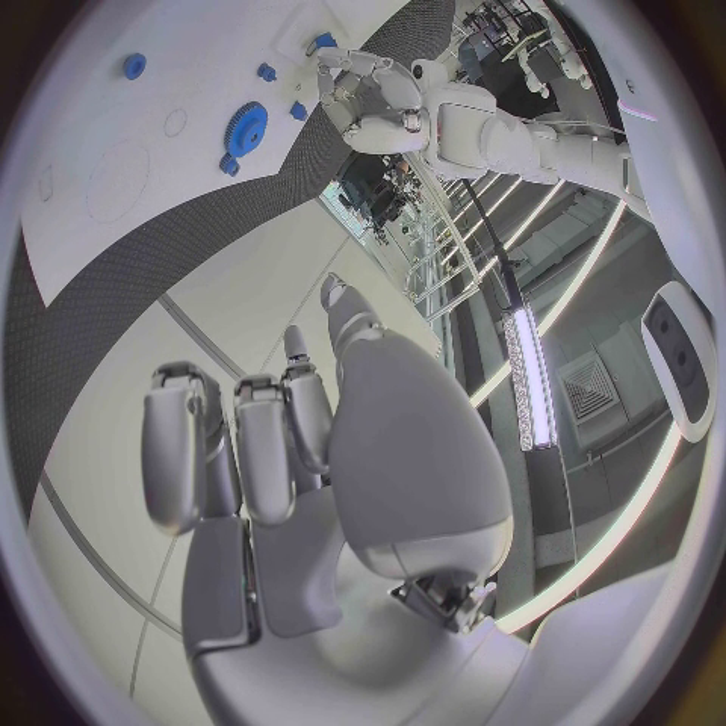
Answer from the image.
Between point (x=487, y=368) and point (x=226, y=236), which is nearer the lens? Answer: point (x=226, y=236)
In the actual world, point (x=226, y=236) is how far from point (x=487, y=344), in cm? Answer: 301.0
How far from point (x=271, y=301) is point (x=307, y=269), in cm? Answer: 29.5
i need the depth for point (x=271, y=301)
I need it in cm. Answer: 98.6
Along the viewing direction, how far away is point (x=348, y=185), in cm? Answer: 150.3
